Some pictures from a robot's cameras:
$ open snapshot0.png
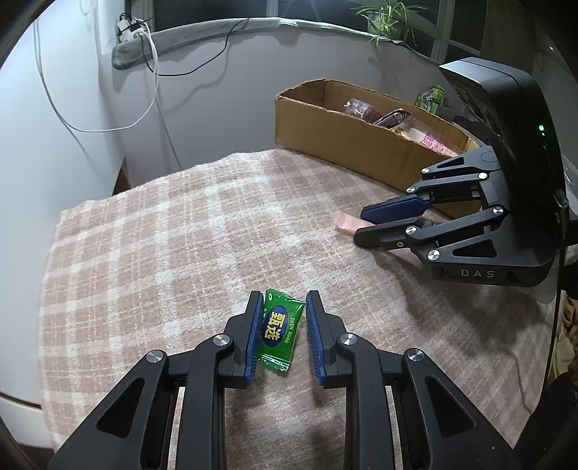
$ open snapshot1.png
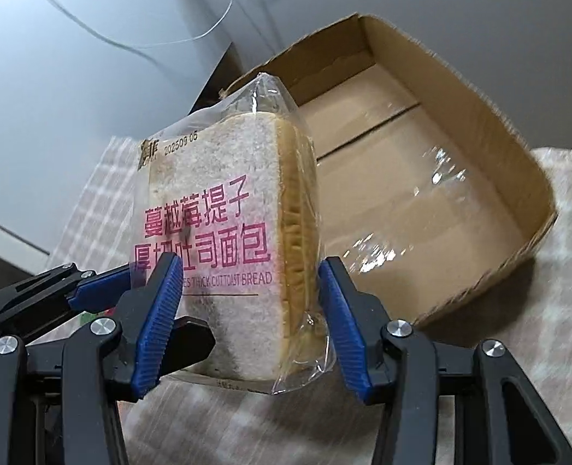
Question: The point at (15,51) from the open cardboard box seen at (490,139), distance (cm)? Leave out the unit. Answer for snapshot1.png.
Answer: 58.7

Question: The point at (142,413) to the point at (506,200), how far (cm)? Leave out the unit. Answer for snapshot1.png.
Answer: 34.0

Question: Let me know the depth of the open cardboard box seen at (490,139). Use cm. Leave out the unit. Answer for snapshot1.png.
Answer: 19.0

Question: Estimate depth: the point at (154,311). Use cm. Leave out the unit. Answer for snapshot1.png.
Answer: 8.4

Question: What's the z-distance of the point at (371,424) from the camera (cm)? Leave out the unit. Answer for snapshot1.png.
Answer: 19.3

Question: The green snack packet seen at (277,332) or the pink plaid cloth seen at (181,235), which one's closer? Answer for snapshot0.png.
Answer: green snack packet

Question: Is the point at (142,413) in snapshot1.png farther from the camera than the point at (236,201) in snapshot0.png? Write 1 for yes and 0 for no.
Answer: 1

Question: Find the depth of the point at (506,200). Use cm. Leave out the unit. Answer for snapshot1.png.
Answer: 19.8

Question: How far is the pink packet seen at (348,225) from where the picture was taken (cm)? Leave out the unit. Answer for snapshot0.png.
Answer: 17.1

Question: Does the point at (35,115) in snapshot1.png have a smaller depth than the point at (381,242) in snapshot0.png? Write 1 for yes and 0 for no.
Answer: 0

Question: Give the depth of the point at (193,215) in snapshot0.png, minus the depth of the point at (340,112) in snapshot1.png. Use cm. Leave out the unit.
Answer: -12.8

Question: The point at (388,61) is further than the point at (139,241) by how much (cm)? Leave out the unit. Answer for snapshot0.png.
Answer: 37.6

